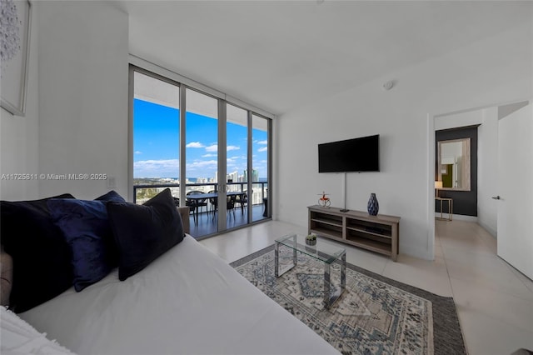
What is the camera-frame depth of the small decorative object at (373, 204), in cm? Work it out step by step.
Edge pixels: (373, 192), (373, 216)
Physical span parallel to the image plane ≈ 35.1 cm
Span in the image = 216 - 192 = 24 px
Focal length ≈ 180 px
Distance = focal length * physical span / span in the image = 180 * 35.1 / 24 = 263.2 cm
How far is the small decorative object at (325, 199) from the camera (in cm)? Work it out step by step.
Edge pixels: (323, 191), (323, 206)
Physical span parallel to the image plane ≈ 29.6 cm
Span in the image = 206 - 191 = 15 px
Distance = focal length * physical span / span in the image = 180 * 29.6 / 15 = 355.2 cm
